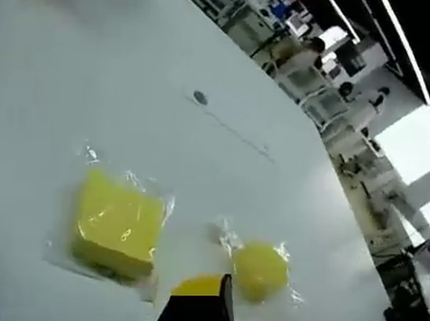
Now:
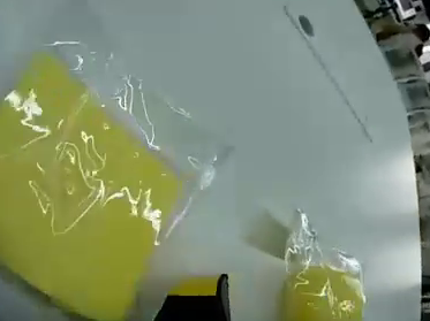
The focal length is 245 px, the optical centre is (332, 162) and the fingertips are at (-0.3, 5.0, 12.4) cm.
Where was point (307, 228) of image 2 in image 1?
[229, 225]
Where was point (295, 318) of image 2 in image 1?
[246, 285]
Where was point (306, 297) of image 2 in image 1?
[249, 271]
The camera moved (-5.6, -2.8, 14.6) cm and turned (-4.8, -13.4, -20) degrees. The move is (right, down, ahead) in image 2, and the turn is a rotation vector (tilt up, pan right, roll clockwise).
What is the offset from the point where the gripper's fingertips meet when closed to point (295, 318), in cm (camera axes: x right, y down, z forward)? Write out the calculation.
Match in image 1: (246, 285)
Lens distortion: too large to triangulate
Depth ≈ 15.5 cm
Right of the camera ≈ -2.8 cm
Down from the camera ≈ 11.7 cm
From the fingertips = (right, down, depth) - fingertips = (-2.8, 11.7, 15.5) - (-0.3, 5.0, 12.4) = (-2.5, 6.7, 3.1) cm
Between the fingers? no
